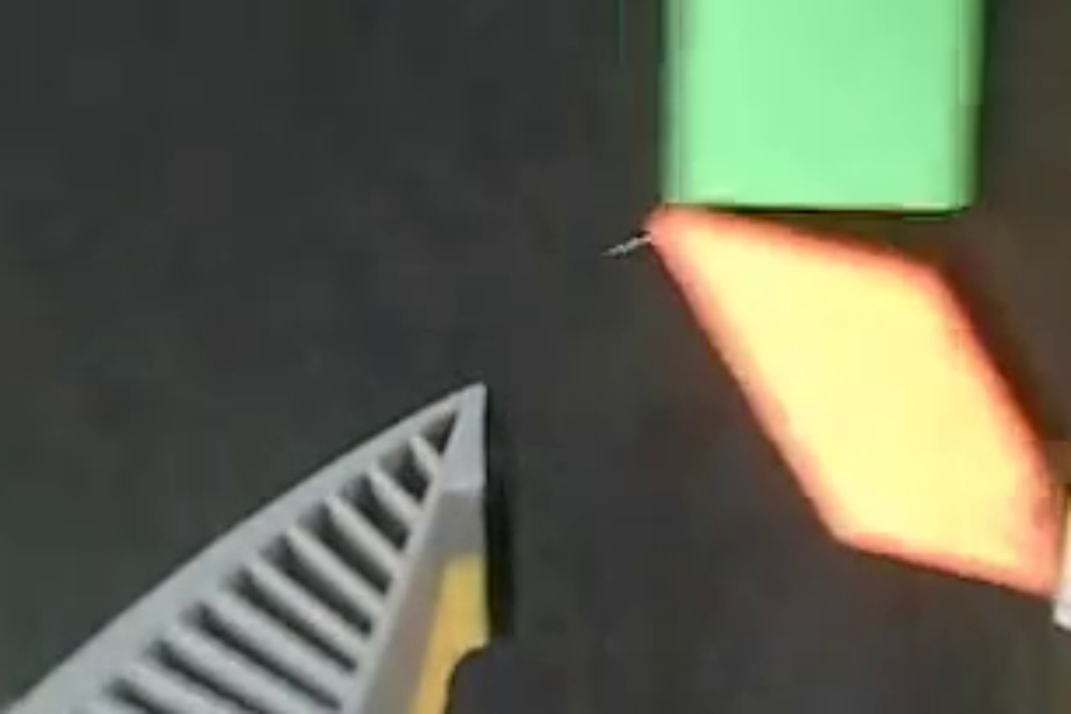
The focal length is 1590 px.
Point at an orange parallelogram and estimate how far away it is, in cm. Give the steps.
Pixel: (869, 397)
Edge pixels: (773, 226), (999, 583)
Apparent span = √((999 − 773)² + (583 − 226)²) = 423 px
Real span ≈ 5.1 cm
Distance from the camera = focal length × real span ÷ apparent span = 1590 × 5.1 ÷ 423 = 19.2 cm
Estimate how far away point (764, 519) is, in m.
0.206
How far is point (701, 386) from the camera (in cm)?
20.6
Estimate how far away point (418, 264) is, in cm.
21.3
